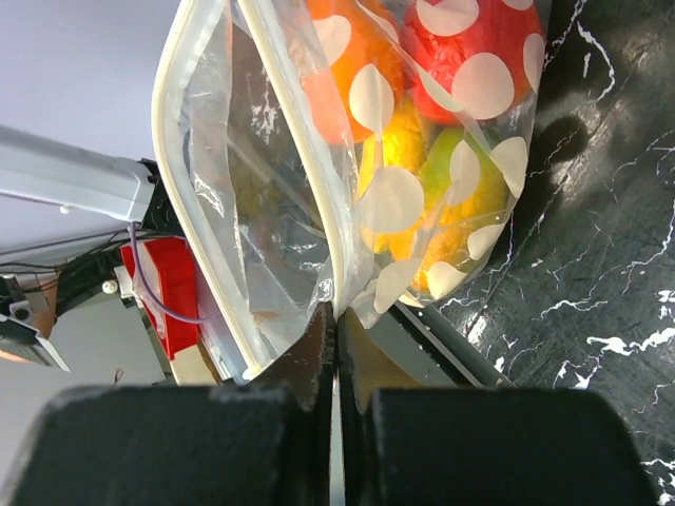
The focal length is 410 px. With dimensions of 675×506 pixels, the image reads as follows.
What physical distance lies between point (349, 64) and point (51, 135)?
68.0cm

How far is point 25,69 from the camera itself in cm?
58.2

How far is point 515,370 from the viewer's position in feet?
0.964

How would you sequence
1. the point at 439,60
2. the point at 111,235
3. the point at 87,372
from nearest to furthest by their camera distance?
the point at 439,60, the point at 111,235, the point at 87,372

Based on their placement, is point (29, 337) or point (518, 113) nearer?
point (518, 113)

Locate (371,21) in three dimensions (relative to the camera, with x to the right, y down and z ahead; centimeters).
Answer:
(1.3, -10.2, 17.7)

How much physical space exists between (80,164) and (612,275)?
0.448 meters

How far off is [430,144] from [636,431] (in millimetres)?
207

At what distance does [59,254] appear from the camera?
31.45 inches

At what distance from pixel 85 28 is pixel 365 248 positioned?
0.675 meters

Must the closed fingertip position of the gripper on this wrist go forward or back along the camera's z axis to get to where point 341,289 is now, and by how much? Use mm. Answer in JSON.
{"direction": "back", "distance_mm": 19}

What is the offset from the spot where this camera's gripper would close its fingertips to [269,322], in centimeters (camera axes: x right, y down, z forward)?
(-3.3, 1.2, 4.9)

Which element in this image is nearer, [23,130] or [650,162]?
[650,162]

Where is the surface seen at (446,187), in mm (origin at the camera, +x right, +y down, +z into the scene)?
(48, -32, 187)

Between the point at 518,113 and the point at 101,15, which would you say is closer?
the point at 518,113

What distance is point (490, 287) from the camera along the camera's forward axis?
0.294 meters

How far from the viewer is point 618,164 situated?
8.33 inches

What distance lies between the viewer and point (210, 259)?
0.684 feet

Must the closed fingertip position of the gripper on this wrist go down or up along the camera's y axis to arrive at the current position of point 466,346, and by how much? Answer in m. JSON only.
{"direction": "down", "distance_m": 0.051}

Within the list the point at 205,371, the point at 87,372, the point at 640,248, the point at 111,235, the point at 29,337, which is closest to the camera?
the point at 640,248

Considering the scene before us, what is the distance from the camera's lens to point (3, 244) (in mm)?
724

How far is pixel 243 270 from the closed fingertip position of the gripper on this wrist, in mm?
75

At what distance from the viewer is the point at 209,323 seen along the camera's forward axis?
0.912 meters

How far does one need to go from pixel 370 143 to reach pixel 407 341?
0.800 ft

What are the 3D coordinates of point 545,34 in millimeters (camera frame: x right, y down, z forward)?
(102, -112, 204)

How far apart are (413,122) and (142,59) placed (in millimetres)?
651

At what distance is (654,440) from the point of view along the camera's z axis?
0.752 ft
